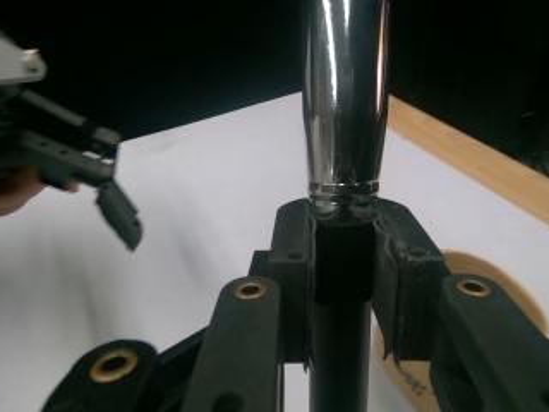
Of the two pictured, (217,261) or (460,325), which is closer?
(460,325)

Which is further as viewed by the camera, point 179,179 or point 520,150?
point 520,150

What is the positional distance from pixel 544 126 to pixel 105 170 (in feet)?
5.17

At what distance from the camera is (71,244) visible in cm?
36.9

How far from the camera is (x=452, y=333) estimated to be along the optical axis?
6.2 centimetres

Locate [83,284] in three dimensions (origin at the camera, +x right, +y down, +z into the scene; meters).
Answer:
(-0.160, 0.066, 0.329)

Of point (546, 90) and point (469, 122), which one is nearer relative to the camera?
point (546, 90)

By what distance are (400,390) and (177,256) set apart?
21.3 centimetres

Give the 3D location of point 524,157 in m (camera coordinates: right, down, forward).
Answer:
(1.009, -0.198, 1.416)

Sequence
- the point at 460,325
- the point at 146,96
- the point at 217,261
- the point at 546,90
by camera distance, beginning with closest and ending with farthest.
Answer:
the point at 460,325 → the point at 217,261 → the point at 146,96 → the point at 546,90

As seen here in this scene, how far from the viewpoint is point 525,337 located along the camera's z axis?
5.4 cm

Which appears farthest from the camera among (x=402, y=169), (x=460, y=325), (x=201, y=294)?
(x=402, y=169)

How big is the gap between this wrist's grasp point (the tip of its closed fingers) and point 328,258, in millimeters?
25

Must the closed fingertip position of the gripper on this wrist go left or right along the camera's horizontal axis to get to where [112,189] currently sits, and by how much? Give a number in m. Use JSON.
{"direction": "left", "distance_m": 0.111}

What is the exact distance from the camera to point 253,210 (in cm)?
38.4

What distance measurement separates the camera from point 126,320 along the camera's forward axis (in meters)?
0.30

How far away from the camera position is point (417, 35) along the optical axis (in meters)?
1.44

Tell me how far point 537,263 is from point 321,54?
12.36 inches

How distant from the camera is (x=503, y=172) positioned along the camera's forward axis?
0.42 m

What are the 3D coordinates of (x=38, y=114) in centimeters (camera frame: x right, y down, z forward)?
(-13.2, -5.2, 22.1)

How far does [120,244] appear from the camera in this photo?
0.36 metres

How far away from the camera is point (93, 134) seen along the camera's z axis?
232 millimetres

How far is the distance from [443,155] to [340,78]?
43.2 cm

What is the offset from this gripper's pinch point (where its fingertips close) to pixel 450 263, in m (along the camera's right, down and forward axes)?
(0.083, 0.027, 0.098)

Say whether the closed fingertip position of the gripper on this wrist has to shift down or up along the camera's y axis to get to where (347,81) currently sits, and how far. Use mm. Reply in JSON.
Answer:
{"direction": "up", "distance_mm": 33}

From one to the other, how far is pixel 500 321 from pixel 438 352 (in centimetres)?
1.7

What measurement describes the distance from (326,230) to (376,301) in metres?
0.02
